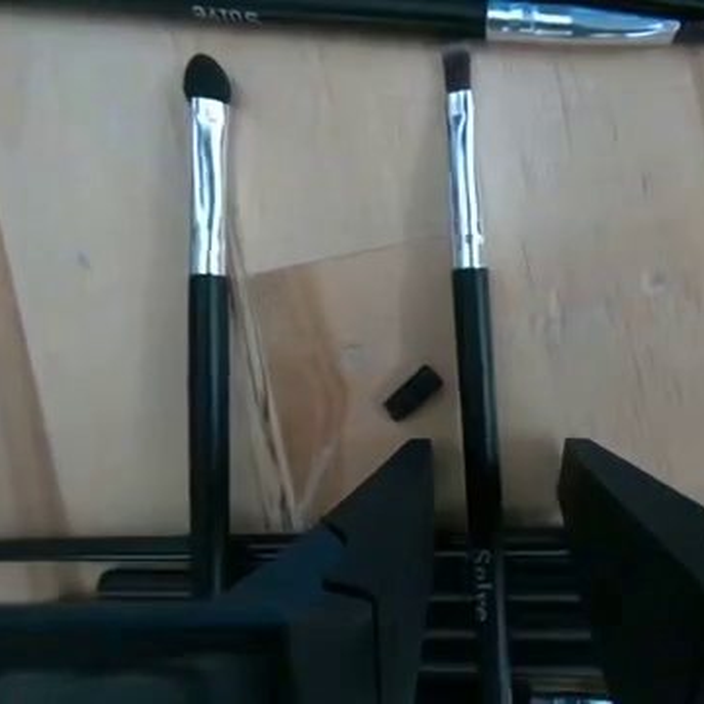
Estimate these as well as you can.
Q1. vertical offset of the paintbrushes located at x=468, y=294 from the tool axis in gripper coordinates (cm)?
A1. Up: 2.8 centimeters.

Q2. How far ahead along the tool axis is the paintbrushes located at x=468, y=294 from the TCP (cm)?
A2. 0.5 centimeters.

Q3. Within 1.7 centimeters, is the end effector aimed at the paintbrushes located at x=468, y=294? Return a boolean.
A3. False

